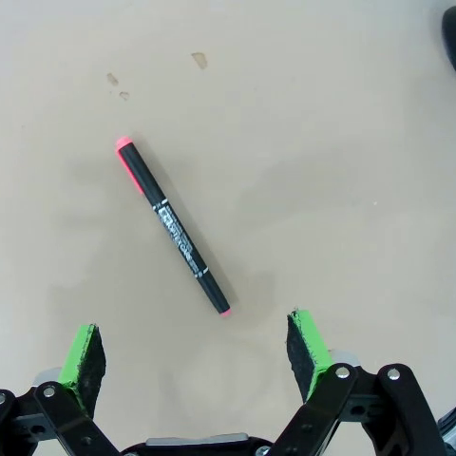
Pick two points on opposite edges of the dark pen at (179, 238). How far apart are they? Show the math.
Physical span ≈ 13.5 cm
Opposite edges: (120, 140), (225, 314)
Span in the image = √((225 − 120)² + (314 − 140)²) = 203 px
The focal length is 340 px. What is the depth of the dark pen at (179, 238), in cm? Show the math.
Depth = focal length × physical span / span in the image = 340 × 13.5 / 203 = 22.6 cm
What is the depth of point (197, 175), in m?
0.22
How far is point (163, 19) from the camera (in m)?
0.20
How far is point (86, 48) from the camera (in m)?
0.20
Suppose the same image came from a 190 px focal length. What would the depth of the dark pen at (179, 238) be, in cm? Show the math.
Depth = focal length × physical span / span in the image = 190 × 13.5 / 203 = 12.6 cm
